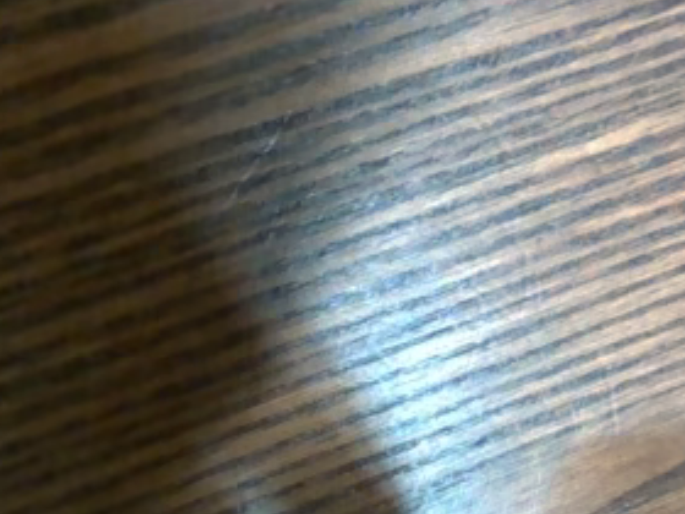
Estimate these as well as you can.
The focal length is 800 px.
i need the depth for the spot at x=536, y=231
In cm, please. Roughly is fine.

~8 centimeters

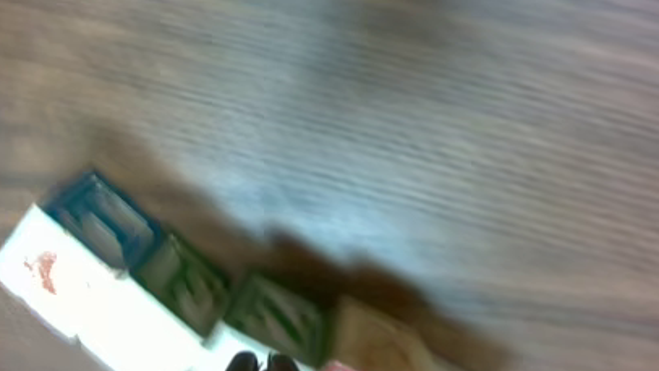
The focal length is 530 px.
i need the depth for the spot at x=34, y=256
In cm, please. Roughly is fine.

~13 centimeters

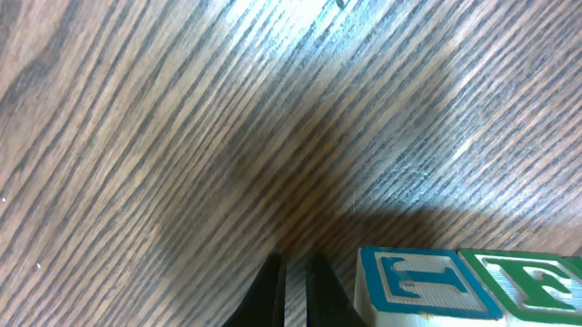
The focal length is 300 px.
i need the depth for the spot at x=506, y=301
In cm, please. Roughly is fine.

~7 centimeters

